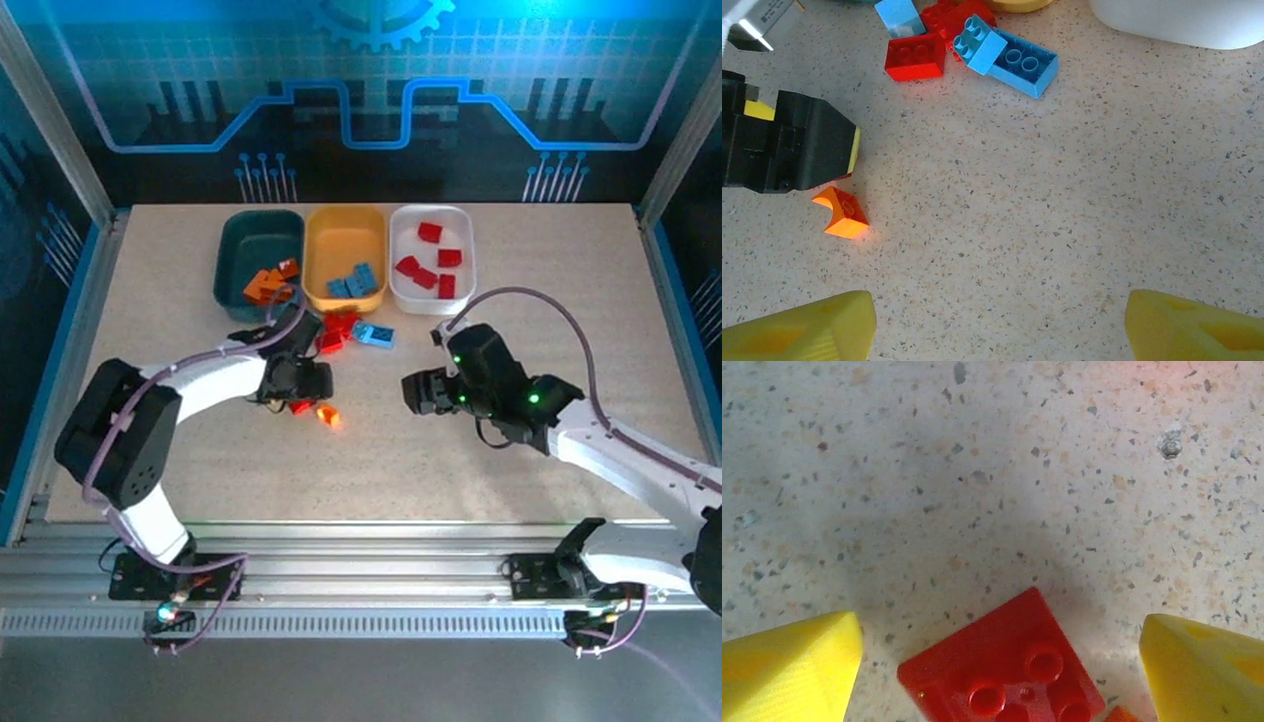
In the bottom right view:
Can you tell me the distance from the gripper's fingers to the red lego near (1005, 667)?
14 mm

